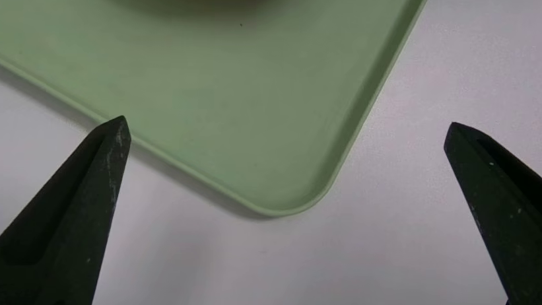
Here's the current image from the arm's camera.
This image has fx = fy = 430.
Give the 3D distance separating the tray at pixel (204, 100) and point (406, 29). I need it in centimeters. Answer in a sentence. They're about 13.0 cm apart.
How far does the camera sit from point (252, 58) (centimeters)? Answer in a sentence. The camera is 24.4 cm from point (252, 58).
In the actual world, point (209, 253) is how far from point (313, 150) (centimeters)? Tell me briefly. Best guess: 8.2 cm.
